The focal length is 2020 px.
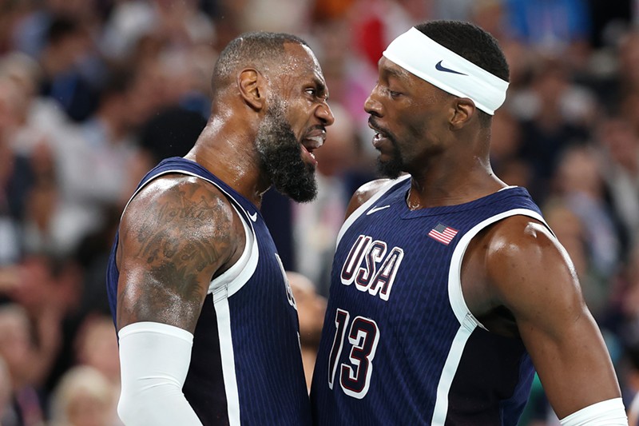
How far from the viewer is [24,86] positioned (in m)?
15.7

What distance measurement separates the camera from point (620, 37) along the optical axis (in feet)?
76.0

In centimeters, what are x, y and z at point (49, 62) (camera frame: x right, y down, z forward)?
(-225, -125, 1689)

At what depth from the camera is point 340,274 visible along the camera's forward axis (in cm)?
777

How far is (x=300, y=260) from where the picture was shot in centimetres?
1471

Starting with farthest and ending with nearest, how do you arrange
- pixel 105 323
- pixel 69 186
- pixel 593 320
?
pixel 69 186 > pixel 105 323 > pixel 593 320

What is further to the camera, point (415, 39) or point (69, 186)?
point (69, 186)

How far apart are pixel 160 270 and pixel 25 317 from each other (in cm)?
677

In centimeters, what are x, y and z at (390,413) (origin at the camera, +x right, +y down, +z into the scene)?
(25, 71, 720)

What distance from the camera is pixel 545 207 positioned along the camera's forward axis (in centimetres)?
1787

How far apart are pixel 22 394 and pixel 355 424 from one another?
218 inches

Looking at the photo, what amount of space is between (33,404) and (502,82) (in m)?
5.78

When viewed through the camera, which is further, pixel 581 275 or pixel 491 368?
pixel 581 275

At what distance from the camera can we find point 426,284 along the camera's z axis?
23.3 feet

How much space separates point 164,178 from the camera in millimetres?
6867

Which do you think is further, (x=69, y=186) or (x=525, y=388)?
(x=69, y=186)

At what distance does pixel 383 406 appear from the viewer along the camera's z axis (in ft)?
23.7

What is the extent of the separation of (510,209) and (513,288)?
21.4 inches

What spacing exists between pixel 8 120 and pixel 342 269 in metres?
7.25

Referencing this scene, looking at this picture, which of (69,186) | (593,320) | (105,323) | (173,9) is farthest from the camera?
(173,9)

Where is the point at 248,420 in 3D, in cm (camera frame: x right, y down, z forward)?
(-25, 73, 711)

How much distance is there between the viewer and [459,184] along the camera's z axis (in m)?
7.51

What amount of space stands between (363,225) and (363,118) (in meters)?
11.0
